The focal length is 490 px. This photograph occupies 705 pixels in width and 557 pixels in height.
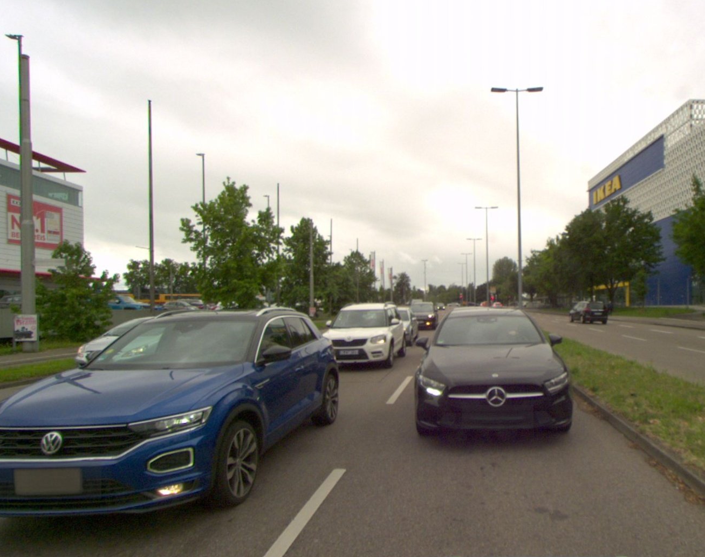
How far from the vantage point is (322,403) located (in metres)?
6.25

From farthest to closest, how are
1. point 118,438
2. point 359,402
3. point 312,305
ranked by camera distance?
point 312,305
point 359,402
point 118,438

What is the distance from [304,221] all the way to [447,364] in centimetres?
4764

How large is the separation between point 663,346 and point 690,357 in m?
3.75

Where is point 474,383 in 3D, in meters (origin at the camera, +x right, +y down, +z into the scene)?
(1.30, 1.11, 4.97)

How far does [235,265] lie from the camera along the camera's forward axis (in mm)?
35338

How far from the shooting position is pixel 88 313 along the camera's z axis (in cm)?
2214

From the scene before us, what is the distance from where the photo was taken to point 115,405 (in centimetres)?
403

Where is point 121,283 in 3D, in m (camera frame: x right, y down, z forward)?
(-9.46, 0.33, 23.62)

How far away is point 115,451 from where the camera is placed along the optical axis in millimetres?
3419

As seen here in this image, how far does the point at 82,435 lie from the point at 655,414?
18.7 ft

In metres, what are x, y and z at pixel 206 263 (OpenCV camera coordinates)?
(-9.38, -0.87, 36.36)

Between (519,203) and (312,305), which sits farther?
(312,305)

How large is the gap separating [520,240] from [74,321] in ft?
63.9

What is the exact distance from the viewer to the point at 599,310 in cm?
3106

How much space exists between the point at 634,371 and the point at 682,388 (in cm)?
205

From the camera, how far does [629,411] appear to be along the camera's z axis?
226 inches

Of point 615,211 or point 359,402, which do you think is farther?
point 615,211

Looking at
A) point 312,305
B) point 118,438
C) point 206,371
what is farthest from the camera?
point 312,305

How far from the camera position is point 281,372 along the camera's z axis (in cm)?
471

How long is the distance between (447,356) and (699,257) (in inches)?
1797

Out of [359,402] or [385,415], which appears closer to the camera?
[385,415]

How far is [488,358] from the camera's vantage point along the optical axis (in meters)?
5.63
